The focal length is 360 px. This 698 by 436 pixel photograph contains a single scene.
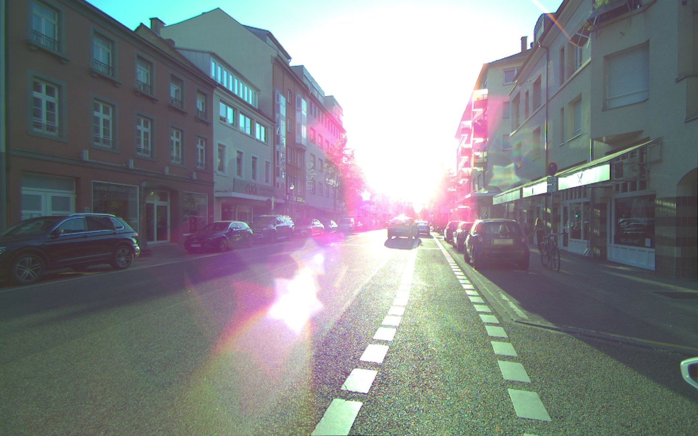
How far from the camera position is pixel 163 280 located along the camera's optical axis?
318 inches

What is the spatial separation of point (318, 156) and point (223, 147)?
23762 millimetres

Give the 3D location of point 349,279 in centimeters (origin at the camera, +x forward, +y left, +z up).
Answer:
(863, 5, -137)

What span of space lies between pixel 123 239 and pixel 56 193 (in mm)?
5345

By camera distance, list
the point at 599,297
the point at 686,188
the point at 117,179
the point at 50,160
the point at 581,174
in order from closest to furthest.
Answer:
the point at 599,297 < the point at 686,188 < the point at 581,174 < the point at 50,160 < the point at 117,179

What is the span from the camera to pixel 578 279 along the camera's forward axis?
29.3 ft

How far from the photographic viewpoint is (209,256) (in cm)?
1303

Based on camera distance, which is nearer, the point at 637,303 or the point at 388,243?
the point at 637,303

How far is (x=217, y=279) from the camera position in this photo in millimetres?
8159

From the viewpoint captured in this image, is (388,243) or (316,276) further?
(388,243)

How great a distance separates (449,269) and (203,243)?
11.2m

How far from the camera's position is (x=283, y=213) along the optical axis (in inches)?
1422

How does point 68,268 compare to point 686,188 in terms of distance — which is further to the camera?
point 68,268

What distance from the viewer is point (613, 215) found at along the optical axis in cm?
1309

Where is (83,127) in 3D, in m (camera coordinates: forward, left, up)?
(14.70, 11.01, 3.68)

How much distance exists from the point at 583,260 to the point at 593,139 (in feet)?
14.7

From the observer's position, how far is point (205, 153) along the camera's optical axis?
22976mm

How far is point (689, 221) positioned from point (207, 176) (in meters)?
23.0

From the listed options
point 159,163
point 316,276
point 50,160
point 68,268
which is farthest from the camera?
point 159,163

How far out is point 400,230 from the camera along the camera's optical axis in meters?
26.0

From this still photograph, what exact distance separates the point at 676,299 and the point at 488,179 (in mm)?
30453

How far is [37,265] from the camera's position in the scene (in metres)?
8.65

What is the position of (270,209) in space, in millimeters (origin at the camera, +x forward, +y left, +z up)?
(32578, 7372, 985)
